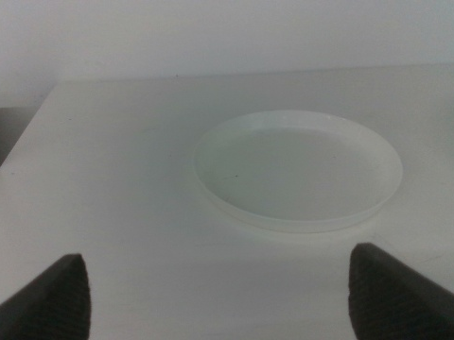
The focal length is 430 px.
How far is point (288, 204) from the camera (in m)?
0.364
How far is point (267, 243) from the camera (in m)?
0.327
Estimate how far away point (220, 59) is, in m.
0.616
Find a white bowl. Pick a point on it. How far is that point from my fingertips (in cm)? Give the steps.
Where the fingertips would meet: at (227, 274), depth ≈ 11.9 cm
White bowl: at (298, 170), depth ≈ 40.6 cm
Forward = object depth - fingertip depth = 40.6 - 11.9 = 28.7 cm
Right of the fingertips ≈ 7.7 cm
Down from the fingertips ≈ -3.0 cm
Total distance = √(forward² + right² + down²) = √(28.7² + 7.7² + (-3.0)²) = 29.9 cm
